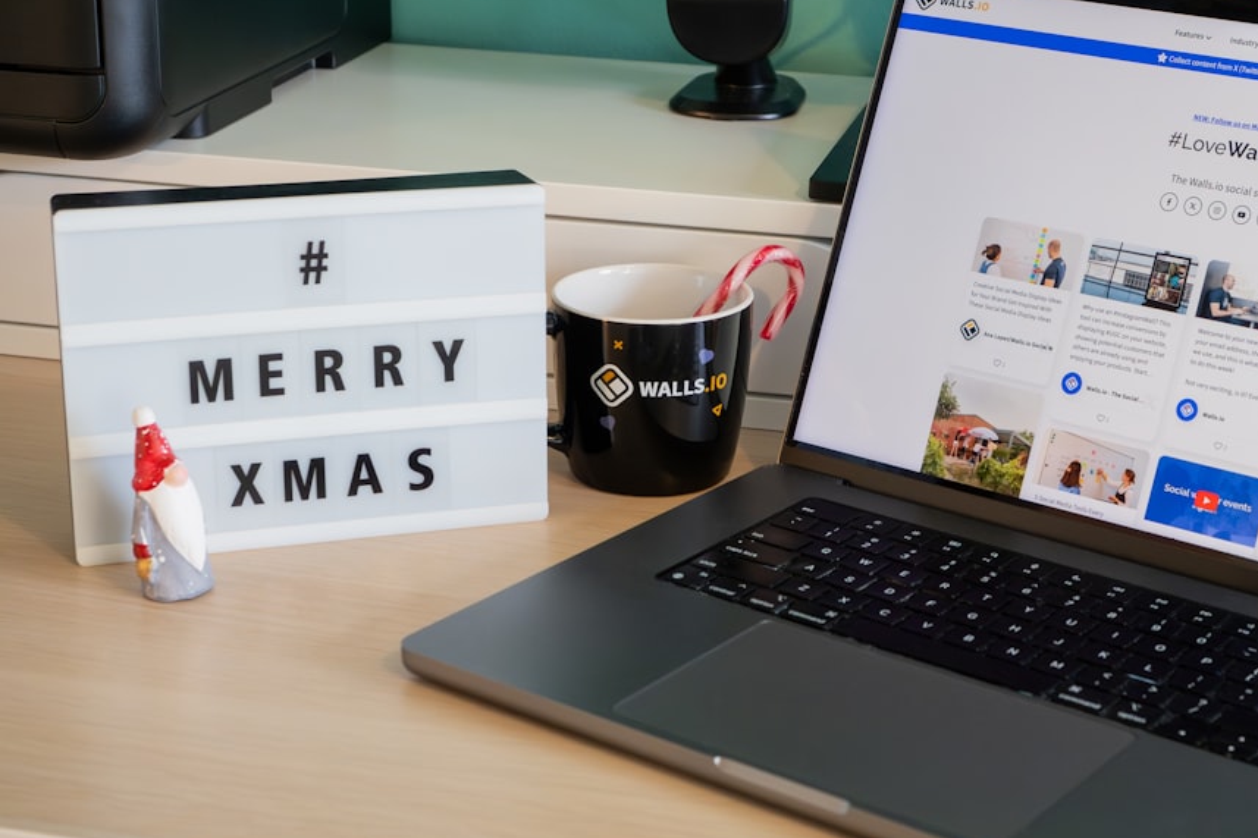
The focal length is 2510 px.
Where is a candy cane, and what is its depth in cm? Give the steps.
Location: (743, 276)
Opposite edges: (695, 313), (805, 272)
Apparent size = sqrt((805 - 695)**2 + (313 - 272)**2) = 117 px
Physical size ~ 5.0 cm
Depth = focal length * physical size / apparent size = 2510 * 5.0 / 117 = 107.3 cm
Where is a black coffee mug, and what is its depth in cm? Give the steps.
Location: (649, 376)
Opposite edges: (640, 264), (658, 493)
Apparent size = sqrt((658 - 640)**2 + (493 - 264)**2) = 230 px
Physical size ~ 9.4 cm
Depth = focal length * physical size / apparent size = 2510 * 9.4 / 230 = 102.6 cm
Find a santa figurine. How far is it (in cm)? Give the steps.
Location: (166, 518)
Opposite edges: (146, 407), (181, 600)
Apparent size = sqrt((181 - 146)**2 + (600 - 407)**2) = 196 px
Physical size ~ 7.3 cm
Depth = focal length * physical size / apparent size = 2510 * 7.3 / 196 = 93.5 cm
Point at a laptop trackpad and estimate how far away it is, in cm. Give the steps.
Location: (877, 733)
Opposite edges: (634, 693), (1092, 772)
Apparent size = sqrt((1092 - 634)**2 + (772 - 693)**2) = 465 px
Physical size ~ 15.4 cm
Depth = focal length * physical size / apparent size = 2510 * 15.4 / 465 = 83.1 cm
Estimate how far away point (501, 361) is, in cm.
99.6
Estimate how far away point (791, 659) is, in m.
0.871
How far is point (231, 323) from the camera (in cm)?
96.0
